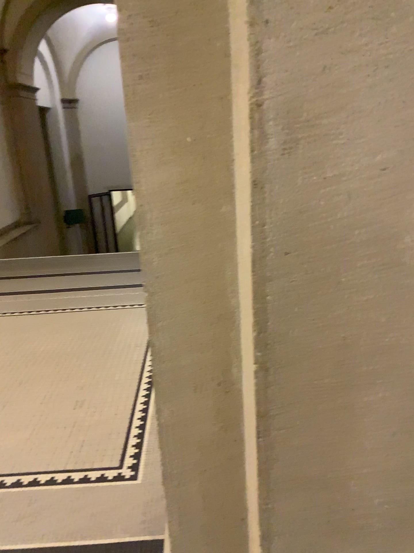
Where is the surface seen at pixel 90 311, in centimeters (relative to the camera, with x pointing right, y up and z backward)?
(-109, -38, -431)

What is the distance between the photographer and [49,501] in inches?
80.7

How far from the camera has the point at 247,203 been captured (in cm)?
71

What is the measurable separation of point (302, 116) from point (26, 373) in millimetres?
3085

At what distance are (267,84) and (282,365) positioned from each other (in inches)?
16.5

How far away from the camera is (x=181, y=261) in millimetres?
856

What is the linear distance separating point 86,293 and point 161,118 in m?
4.17

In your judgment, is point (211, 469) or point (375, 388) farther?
point (211, 469)

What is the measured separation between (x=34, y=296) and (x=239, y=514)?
13.9 ft

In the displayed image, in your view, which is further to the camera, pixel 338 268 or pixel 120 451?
pixel 120 451

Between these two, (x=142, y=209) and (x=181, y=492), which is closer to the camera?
(x=142, y=209)

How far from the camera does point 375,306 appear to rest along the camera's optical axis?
70cm

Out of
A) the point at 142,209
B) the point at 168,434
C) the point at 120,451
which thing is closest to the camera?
the point at 142,209

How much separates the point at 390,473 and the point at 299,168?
1.81ft

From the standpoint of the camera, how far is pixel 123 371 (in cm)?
316

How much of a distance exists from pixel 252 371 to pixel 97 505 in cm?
156

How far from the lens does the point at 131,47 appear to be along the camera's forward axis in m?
0.75

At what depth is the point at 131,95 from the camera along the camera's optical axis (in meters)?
0.77

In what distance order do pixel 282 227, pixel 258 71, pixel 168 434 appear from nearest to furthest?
1. pixel 258 71
2. pixel 282 227
3. pixel 168 434

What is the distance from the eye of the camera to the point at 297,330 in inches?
28.0

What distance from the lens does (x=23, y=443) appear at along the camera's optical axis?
2463mm

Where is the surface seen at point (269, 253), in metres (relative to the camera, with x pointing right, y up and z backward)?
(0.09, 0.03, -0.68)

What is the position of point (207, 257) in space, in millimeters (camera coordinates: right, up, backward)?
(2, 25, -856)
